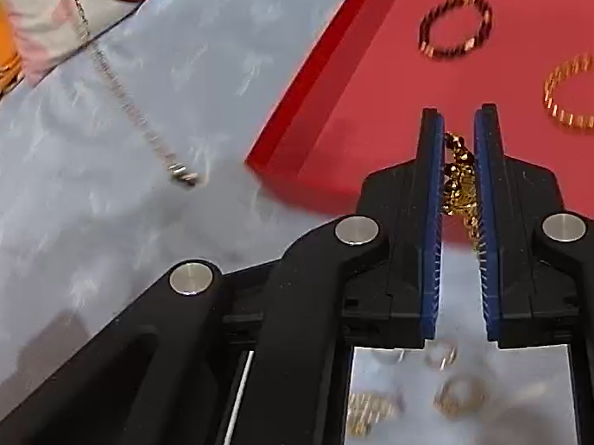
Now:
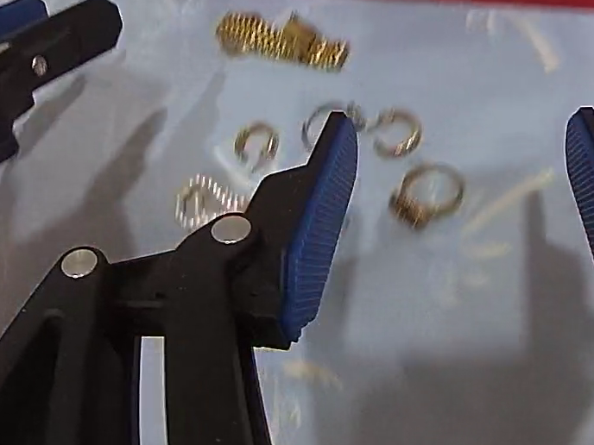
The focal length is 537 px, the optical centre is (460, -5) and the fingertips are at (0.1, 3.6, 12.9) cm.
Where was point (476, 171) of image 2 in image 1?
[494, 382]
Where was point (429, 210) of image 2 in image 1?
[460, 406]
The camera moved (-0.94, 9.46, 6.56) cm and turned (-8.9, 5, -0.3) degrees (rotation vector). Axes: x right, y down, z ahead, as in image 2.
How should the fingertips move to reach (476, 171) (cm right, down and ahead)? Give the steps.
Same point in image 1: (494, 382)
Lens distortion: too large to triangulate
Estimated depth ≈ 17.1 cm
Right of the camera ≈ 0.5 cm
Down from the camera ≈ 5.8 cm
From the fingertips = (right, down, depth) - fingertips = (0.5, 5.8, 17.1) - (0.1, 3.6, 12.9) = (0.4, 2.2, 4.2) cm
Between the fingers? no
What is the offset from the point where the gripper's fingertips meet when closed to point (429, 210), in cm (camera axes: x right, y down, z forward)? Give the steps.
Same point in image 1: (460, 406)
Lens distortion: too large to triangulate
Estimated depth ≈ 16.3 cm
Right of the camera ≈ -1.0 cm
Down from the camera ≈ 7.0 cm
From the fingertips = (right, down, depth) - fingertips = (-1.0, 7.0, 16.3) - (0.1, 3.6, 12.9) = (-1.1, 3.4, 3.4) cm
Between the fingers? no
